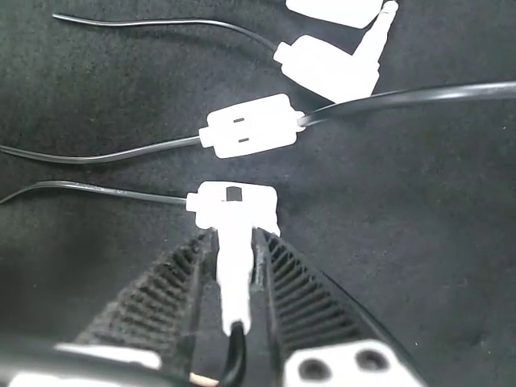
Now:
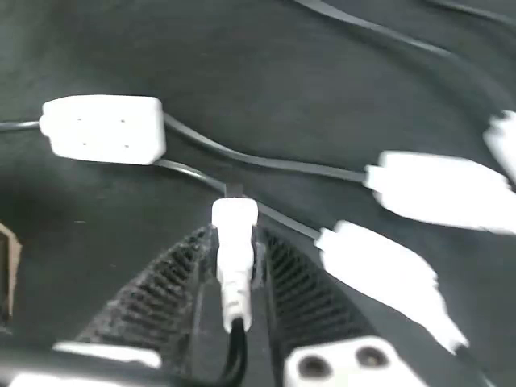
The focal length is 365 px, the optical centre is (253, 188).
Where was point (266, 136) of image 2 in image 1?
[108, 136]
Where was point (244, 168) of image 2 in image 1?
[103, 167]
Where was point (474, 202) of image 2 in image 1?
[270, 123]
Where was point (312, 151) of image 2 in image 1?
[148, 134]
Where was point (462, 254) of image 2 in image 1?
[310, 173]
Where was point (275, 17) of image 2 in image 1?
[71, 45]
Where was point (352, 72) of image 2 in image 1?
[147, 62]
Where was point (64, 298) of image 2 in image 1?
[17, 328]
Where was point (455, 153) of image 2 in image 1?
[258, 93]
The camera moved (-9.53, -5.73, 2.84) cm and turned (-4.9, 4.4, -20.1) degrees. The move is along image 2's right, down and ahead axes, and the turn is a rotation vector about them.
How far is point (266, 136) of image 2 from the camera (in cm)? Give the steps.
In image 1: (108, 136)
Lens distortion: small
Corrected for the turn = (108, 136) rotated by (4.9, -4.4, 20.1) degrees = (106, 47)
Shift in x = 106 - 266 = -160 px
Pixels from centre = 106 - 253 = -147 px
Depth = (focal length × move right - pixels from centre × move ahead) / shift = (365 × (-9.53) - (-147) × 2.84) / (-160) = (-3478.45 - (-417.48)) / (-160) = -3060.97 / (-160) = 19.1 cm
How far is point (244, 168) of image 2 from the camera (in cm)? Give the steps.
In image 1: (103, 167)
Lens distortion: small
Corrected for the turn = (103, 167) rotated by (4.9, -4.4, 20.1) degrees = (90, 77)
Shift in x = 90 - 244 = -154 px
Pixels from centre = 90 - 253 = -163 px
Depth = (focal length × move right - pixels from centre × move ahead) / shift = (365 × (-9.53) - (-163) × 2.84) / (-154) = (-3478.45 - (-462.92)) / (-154) = -3015.53 / (-154) = 19.6 cm
